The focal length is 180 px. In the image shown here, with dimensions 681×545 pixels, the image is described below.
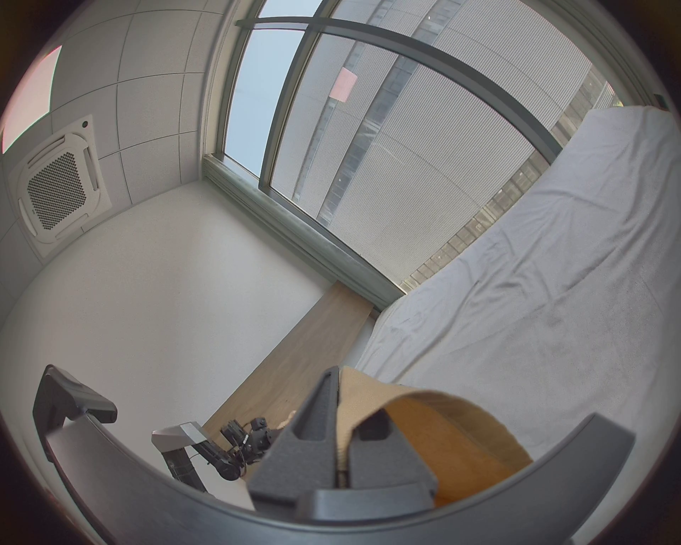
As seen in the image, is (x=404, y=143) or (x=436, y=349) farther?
(x=404, y=143)

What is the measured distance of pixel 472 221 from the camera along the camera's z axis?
38.04 inches

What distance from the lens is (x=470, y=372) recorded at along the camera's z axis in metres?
0.39

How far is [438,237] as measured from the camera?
3.735ft

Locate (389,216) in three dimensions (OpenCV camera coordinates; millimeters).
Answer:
(345, -396, 1257)

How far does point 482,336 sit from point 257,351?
117.3 cm

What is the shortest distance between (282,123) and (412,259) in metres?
1.51

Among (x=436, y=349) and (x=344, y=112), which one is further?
(x=344, y=112)

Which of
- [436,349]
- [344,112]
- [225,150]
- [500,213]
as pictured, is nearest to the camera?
[436,349]

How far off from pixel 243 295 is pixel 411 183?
1.39 m

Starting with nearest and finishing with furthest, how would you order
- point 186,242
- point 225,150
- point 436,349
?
point 436,349, point 186,242, point 225,150

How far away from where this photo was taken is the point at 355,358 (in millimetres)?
1266

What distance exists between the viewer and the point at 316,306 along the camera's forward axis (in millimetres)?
1373

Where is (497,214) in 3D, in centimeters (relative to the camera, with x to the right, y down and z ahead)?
(93.0, -34.6, 86.1)

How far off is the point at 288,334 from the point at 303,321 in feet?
0.46

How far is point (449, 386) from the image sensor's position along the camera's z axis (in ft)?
1.36

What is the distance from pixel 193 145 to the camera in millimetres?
1374

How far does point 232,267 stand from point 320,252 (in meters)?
0.73

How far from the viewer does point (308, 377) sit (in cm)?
102.8

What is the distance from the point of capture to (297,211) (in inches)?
63.00

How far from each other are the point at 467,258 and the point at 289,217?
131.4 centimetres

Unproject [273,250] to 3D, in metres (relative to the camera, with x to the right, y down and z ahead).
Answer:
(-0.610, -0.200, 1.609)

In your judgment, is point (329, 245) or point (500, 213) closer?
point (500, 213)
